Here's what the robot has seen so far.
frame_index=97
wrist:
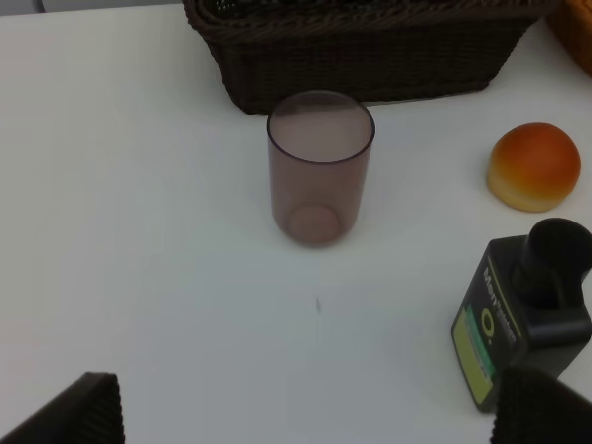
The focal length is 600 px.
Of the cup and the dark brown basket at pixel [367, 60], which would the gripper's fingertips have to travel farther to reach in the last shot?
The dark brown basket
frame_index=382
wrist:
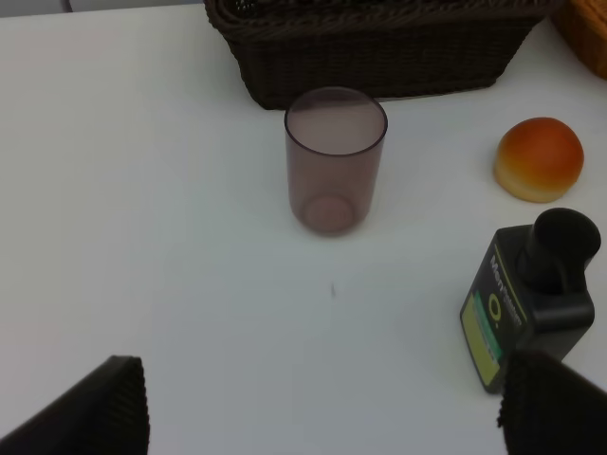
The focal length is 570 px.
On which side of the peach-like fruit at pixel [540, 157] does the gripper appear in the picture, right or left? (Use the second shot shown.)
Left
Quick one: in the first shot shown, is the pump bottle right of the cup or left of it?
Right
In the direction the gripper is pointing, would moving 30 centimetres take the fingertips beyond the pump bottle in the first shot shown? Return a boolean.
True
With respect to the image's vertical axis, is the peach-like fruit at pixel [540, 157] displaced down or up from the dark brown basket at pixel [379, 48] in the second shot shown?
Down
